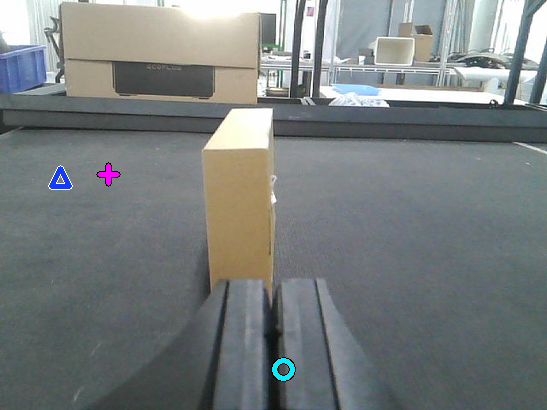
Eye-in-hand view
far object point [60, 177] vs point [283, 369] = Point [60, 177]
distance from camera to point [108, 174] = 71.0 centimetres
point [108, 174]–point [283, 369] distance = 68.5 centimetres
